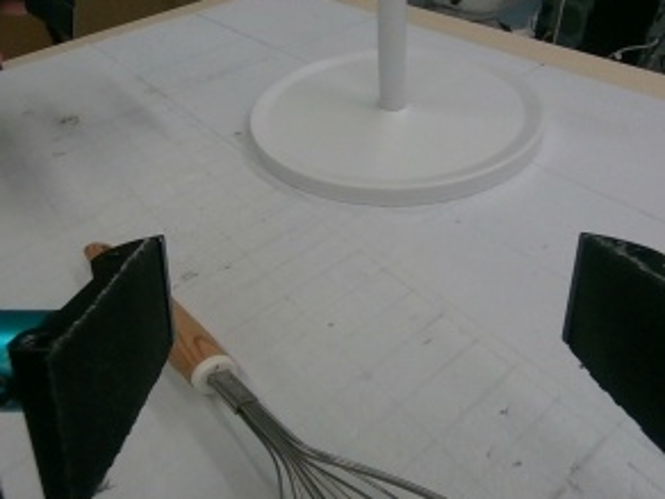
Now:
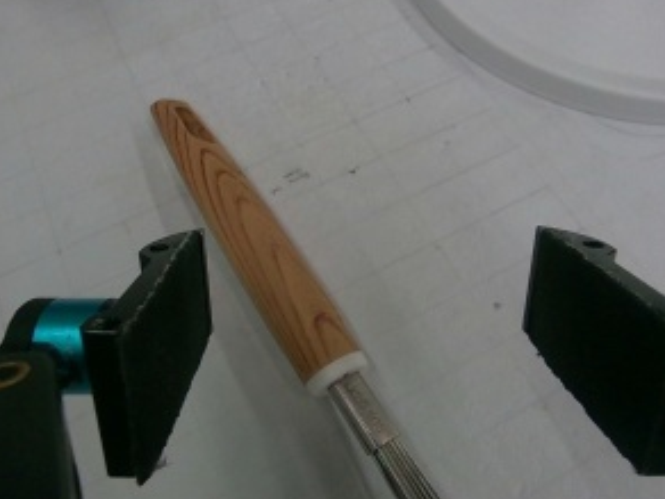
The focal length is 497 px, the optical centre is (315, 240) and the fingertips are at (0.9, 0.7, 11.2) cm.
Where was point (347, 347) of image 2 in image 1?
[216, 352]
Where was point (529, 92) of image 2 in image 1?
[342, 201]
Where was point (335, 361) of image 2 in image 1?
[208, 359]
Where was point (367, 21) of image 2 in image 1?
[234, 182]
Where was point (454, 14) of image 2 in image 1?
[286, 166]
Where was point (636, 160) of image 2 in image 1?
[414, 225]
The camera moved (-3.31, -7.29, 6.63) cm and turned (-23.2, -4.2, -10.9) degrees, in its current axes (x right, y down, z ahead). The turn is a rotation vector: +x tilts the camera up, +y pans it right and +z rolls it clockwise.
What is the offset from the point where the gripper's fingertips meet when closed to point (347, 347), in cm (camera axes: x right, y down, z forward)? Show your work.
Same point in image 1: (216, 352)
Lens distortion: small
Without the rotation = (216, 352) rotated by (23.2, 4.2, 10.9) degrees = (254, 132)
Parallax in y = 132 - 347 = -215 px
Pixels from centre = 132 - 240 = -108 px
Depth = (focal length × move down - pixels from centre × move ahead) / parallax = (497 × (-7.29) - (-108) × 6.63) / (-215) = (-3623.13 - (-716.04)) / (-215) = -2907.09 / (-215) = 13.5 cm
Right of the camera = (x - centre x) × depth / focal length = (347 - 315) × 13.5 / 497 = 0.9 cm
Down from the camera = (y - centre y) × depth / focal length = (347 - 240) × 13.5 / 497 = 2.9 cm
From the fingertips = (right, down, depth) - fingertips = (0.9, 2.9, 13.5) - (0.9, 0.7, 11.2) = (0.0, 2.2, 2.3) cm
Is that point where the fingertips would close? no
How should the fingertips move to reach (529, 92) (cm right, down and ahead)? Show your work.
Same point in image 1: (342, 201)
Lens distortion: small
Without the rotation = (342, 201) rotated by (23.2, 4.2, 10.9) degrees = (414, -10)
Parallax in x = 414 - 529 = -115 px
Pixels from centre = 414 - 315 = 99 px
Depth = (focal length × move right - pixels from centre × move ahead) / parallax = (497 × (-3.31) - 99 × 6.63) / (-115) = (-1645.07 - 656.37) / (-115) = -2301.44 / (-115) = 20.0 cm
Right of the camera = (x - centre x) × depth / focal length = (529 - 315) × 20.0 / 497 = 8.6 cm
Down from the camera = (y - centre y) × depth / focal length = (92 - 240) × 20.0 / 497 = -6.0 cm
From the fingertips = (right, down, depth) - fingertips = (8.6, -6.0, 20.0) - (0.9, 0.7, 11.2) = (7.7, -6.7, 8.8) cm
Is that point where the fingertips would close? no
